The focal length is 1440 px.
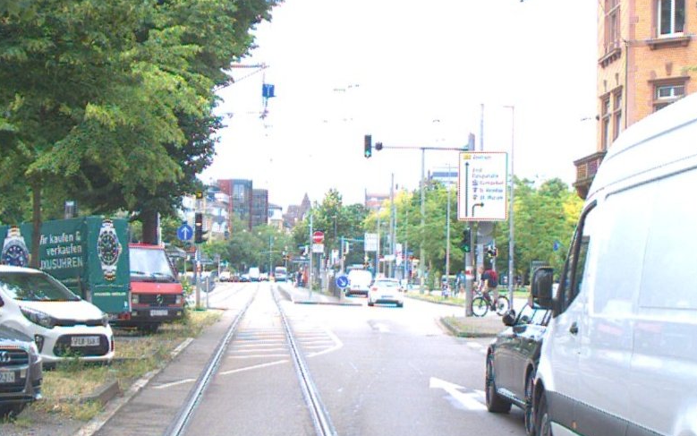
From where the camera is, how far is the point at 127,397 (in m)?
16.9

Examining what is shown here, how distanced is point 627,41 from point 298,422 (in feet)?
131

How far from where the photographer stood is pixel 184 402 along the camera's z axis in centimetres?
1713

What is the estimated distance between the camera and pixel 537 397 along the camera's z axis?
1134 cm

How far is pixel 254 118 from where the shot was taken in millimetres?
41414

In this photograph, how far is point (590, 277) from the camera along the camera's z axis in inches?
388

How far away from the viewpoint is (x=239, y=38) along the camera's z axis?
116 feet

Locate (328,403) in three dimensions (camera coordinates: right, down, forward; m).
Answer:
(-0.23, 2.11, 17.14)

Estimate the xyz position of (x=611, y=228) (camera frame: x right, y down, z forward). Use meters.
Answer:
(1.73, 0.07, 9.55)

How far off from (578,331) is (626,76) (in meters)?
43.4

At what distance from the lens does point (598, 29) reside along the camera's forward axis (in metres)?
57.6

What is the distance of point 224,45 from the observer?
3109cm

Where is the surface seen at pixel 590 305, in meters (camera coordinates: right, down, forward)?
(1.67, 0.58, 10.00)

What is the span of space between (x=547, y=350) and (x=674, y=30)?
42309 millimetres

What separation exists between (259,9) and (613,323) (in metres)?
26.0

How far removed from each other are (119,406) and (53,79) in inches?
178

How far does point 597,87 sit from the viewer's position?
5747 centimetres

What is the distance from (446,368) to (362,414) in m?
8.25
